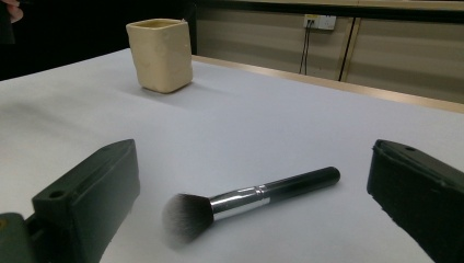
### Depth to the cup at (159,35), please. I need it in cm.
Maybe 35.6 cm.

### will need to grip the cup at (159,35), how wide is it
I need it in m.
roughly 0.099 m

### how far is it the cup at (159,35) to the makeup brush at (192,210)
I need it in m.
Estimated: 0.280 m.

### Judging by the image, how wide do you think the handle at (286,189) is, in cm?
My estimate is 1.5 cm.

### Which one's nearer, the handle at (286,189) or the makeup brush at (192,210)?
The makeup brush, by the look of it.

